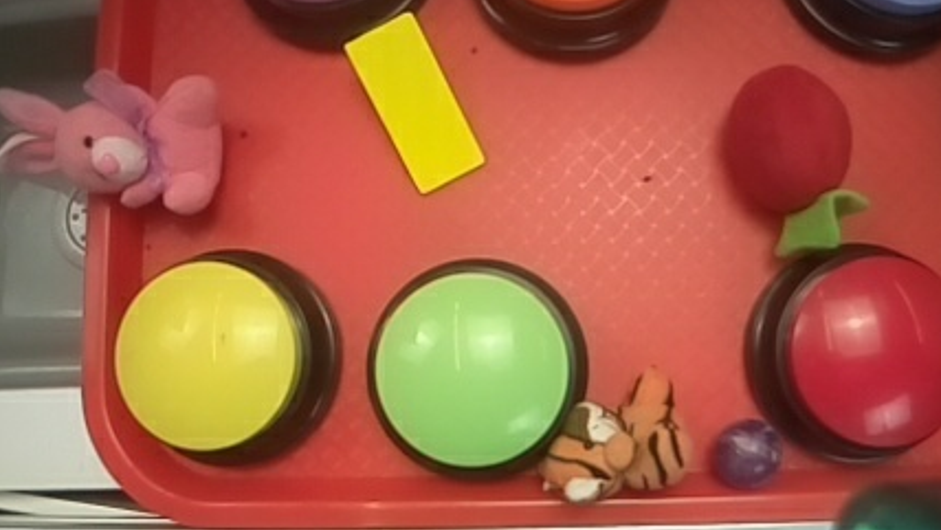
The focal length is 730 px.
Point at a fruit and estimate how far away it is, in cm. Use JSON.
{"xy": [788, 139], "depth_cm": 26.2}
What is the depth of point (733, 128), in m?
0.28
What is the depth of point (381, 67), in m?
0.29
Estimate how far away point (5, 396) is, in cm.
30.8
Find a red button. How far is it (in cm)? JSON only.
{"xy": [869, 346], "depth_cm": 26.5}
